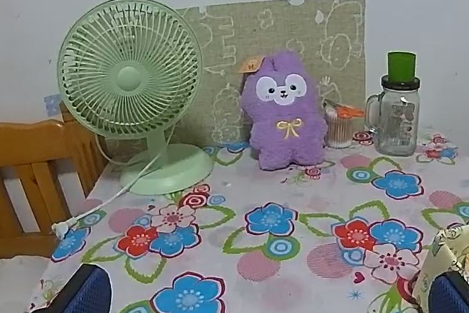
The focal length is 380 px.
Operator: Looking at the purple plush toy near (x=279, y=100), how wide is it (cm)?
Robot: 12 cm or so.
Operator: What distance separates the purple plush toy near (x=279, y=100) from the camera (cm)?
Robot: Estimated at 67 cm.
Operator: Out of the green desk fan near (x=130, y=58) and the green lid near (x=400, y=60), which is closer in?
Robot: The green desk fan is the nearer one.
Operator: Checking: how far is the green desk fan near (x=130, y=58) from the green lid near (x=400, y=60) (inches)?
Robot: I'd say 17 in.
